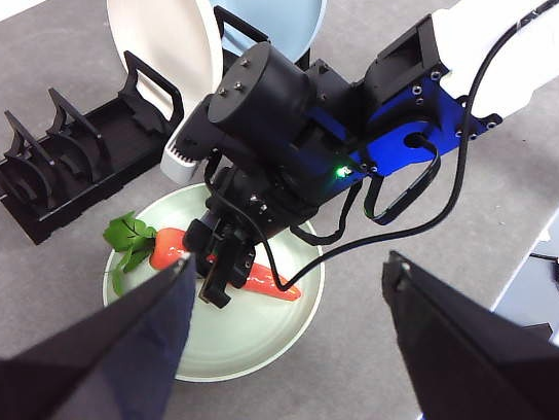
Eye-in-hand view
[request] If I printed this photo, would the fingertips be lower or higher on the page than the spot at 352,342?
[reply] In the photo, the fingertips appear higher than the spot at 352,342.
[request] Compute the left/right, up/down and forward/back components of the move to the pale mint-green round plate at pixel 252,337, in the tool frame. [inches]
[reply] It's 1.4 inches left, 8.2 inches down and 9.1 inches forward in the gripper's frame.
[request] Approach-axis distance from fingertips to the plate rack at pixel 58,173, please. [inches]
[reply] 14.2 inches from the fingertips.
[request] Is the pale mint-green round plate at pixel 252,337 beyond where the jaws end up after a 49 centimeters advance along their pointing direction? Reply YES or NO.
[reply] NO
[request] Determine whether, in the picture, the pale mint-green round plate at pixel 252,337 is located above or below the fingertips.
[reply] The pale mint-green round plate at pixel 252,337 appears below the fingertips in the picture.
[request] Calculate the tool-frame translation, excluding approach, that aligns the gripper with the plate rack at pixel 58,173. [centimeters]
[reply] Aligning the claw with the plate rack at pixel 58,173 in the gripper frame takes 24.8 centimeters left and 10.3 centimeters down.
